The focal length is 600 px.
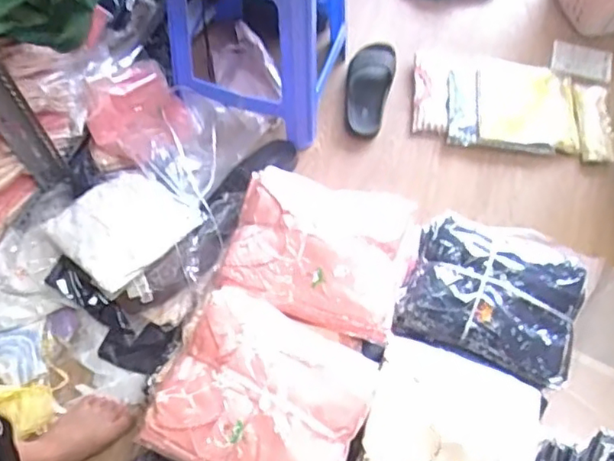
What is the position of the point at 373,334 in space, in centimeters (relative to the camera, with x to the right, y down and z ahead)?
(10.5, 16.4, 94.6)

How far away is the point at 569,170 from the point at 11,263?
1229mm

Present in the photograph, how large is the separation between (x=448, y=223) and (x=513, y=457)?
42.5 centimetres

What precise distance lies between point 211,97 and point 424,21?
66.8cm

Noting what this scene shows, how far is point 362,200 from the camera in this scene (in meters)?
1.018

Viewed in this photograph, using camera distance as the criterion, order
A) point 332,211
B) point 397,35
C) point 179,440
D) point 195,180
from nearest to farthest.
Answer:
point 179,440 < point 332,211 < point 195,180 < point 397,35

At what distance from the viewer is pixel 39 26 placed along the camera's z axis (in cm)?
101.5

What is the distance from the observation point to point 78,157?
129.9 cm

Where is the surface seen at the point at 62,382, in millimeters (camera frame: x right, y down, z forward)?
(-465, 288, 1146)

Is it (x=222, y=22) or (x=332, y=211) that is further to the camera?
(x=222, y=22)

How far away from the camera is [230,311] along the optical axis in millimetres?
881

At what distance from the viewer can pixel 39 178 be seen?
4.148ft

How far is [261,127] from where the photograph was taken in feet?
4.531

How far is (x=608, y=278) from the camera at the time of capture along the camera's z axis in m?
1.298

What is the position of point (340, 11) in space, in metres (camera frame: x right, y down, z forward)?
(0.080, -0.529, 1.452)

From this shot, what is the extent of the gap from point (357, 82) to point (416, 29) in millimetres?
305

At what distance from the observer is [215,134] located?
1368 mm

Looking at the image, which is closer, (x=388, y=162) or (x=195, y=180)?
(x=195, y=180)

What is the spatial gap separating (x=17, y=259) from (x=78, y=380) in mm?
266

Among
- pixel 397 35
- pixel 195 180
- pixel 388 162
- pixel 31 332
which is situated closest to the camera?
pixel 31 332

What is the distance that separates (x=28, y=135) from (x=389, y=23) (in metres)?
0.956

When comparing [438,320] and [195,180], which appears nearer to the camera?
[438,320]

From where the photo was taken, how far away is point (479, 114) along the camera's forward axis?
1443 millimetres
